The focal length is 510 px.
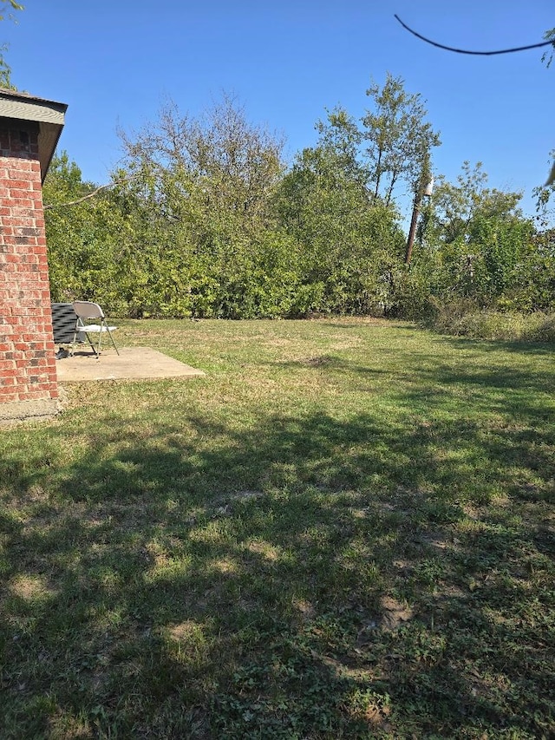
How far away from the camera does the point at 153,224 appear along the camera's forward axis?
1595cm

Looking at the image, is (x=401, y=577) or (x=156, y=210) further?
(x=156, y=210)

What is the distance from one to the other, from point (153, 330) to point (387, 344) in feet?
18.8

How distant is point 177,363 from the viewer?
783 cm

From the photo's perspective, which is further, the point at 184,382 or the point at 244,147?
the point at 244,147

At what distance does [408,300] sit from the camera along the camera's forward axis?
61.3ft

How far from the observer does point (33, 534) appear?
281cm

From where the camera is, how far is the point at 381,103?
3397cm

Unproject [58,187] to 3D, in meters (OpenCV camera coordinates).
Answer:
(-7.24, -6.02, 16.97)

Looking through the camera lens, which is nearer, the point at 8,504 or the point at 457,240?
the point at 8,504

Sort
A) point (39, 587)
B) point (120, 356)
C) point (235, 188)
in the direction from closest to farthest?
point (39, 587), point (120, 356), point (235, 188)

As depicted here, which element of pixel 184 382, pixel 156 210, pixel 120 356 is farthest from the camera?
pixel 156 210

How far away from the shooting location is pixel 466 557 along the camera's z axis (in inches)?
107

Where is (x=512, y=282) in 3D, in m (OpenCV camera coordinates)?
(6.68, -2.49, 14.56)

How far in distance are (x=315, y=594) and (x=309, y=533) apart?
1.82 ft

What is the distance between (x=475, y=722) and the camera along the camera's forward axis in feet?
5.58

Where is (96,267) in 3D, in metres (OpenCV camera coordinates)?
(-4.80, -2.72, 13.62)

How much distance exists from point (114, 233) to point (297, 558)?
13.5 metres

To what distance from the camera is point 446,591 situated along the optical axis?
2.43 metres

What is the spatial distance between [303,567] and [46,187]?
576 inches

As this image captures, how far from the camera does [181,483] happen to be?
11.5ft

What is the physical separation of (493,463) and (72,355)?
6783mm

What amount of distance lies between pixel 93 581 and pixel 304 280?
1657 centimetres
